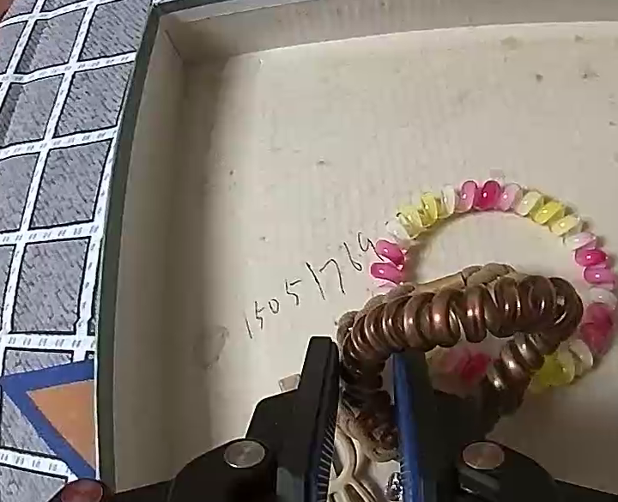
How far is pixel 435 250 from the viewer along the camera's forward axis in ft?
0.508

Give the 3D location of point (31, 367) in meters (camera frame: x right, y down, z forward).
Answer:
(-0.101, 0.043, 0.169)

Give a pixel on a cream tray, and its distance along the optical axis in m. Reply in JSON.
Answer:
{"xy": [449, 77], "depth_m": 0.180}

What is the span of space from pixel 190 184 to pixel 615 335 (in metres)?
0.146

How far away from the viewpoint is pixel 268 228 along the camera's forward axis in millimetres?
168

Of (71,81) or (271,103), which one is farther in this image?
(71,81)

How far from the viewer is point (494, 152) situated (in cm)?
16.5

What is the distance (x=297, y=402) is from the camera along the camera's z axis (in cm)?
9.7

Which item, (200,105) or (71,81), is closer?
(200,105)

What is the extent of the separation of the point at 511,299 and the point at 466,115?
0.290 ft

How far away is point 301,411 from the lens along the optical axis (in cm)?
9.4

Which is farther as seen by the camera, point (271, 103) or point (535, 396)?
point (271, 103)

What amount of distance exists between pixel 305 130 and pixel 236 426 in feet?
0.330

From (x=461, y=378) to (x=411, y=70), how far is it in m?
0.114

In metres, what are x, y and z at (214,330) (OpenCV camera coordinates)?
(-0.029, 0.024, 0.158)

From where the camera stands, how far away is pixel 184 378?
0.153 metres

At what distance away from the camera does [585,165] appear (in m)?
0.158

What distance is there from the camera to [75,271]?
0.179 meters

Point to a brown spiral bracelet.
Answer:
(466,313)
